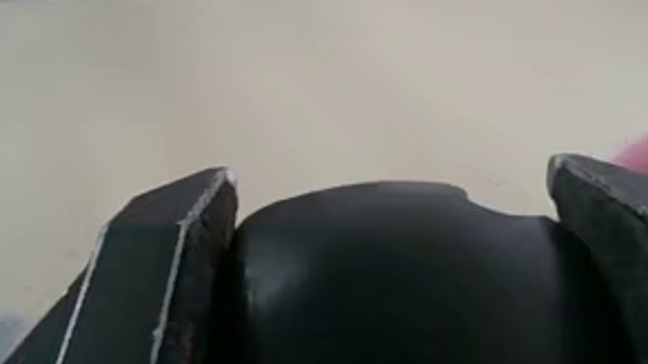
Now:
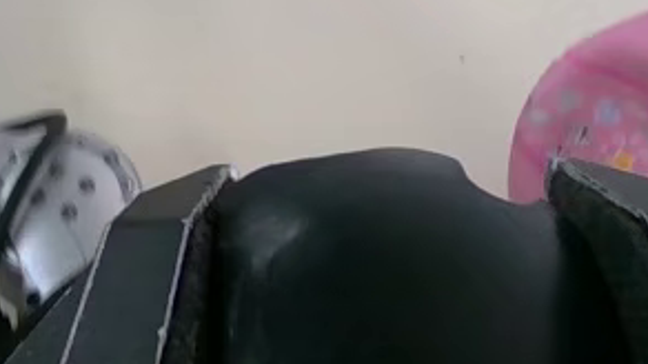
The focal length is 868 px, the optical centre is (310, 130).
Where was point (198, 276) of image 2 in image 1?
on the gripper
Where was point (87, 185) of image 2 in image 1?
out of view
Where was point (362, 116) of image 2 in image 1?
hidden
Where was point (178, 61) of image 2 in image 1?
hidden
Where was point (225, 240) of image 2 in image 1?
on the gripper
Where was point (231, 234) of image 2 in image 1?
on the gripper
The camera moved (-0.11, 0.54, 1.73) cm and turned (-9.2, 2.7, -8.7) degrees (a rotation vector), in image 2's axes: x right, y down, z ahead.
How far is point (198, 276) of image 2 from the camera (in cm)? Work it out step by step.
Match in image 1: it moves with the camera, so can't triangulate
Depth by eye ≈ 7.8 cm
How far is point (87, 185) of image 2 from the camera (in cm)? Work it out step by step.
Match in image 1: out of view, so can't triangulate
Depth by eye ≈ 31.8 cm
